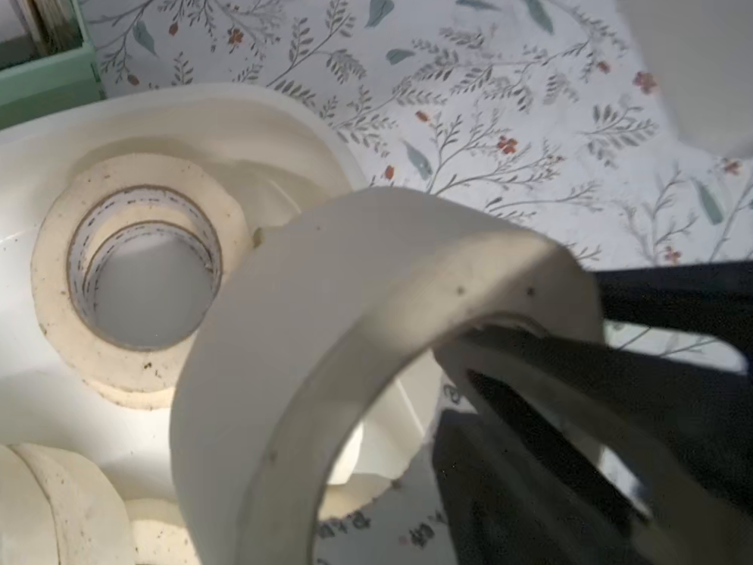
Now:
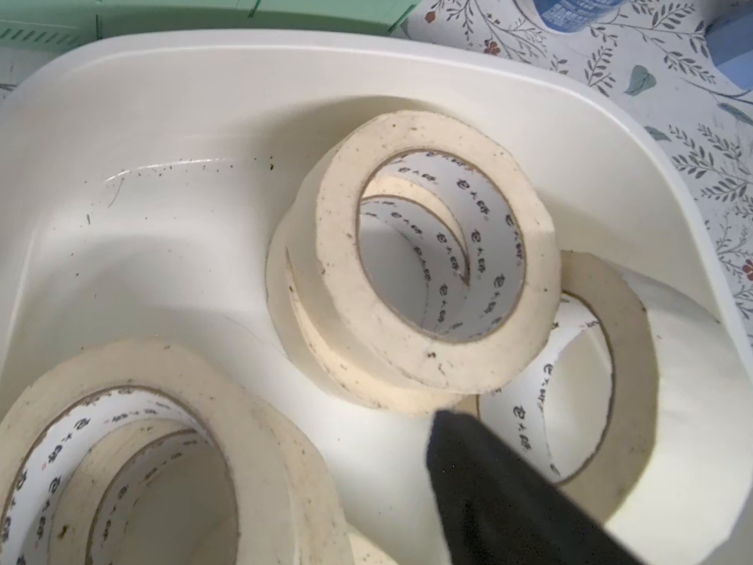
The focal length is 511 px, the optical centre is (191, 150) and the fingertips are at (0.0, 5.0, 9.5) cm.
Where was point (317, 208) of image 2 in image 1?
[34, 279]
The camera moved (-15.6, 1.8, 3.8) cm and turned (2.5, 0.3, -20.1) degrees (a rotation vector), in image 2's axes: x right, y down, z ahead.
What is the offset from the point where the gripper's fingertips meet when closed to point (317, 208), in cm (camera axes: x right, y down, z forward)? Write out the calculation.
In image 1: (34, 279)
Lens distortion: small
Corrected for the turn = (34, 279) rotated by (-2.5, -0.3, 20.1) degrees = (-9, 239)
Parallax in x = -9 - 317 = -326 px
Pixels from centre = -9 - 191 = -200 px
Depth = (focal length × move right - pixels from centre × move ahead) / parallax = (511 × (-15.6) - (-200) × 3.8) / (-326) = (-7971.6 - (-760)) / (-326) = -7211.6 / (-326) = 22.1 cm
Right of the camera ≈ 5.5 cm
Down from the camera ≈ 2.3 cm
From the fingertips = (right, down, depth) - fingertips = (5.5, 2.3, 22.1) - (0.0, 5.0, 9.5) = (5.5, -2.7, 12.6) cm
Would closing now pinch that exact spot? no
